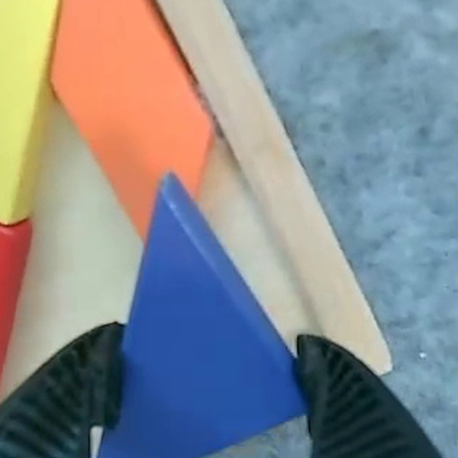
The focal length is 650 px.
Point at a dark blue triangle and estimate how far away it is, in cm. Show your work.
Position in the image: (189, 313)
Opposite edges: (125, 334), (295, 372)
Span in the image = √((295 − 125)² + (372 − 334)²) = 174 px
Physical span ≈ 3.1 cm
Depth = focal length × physical span ÷ span in the image = 650 × 3.1 ÷ 174 = 11.6 cm
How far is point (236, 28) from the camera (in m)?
0.130
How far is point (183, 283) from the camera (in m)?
0.113
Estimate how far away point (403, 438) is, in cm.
9.4
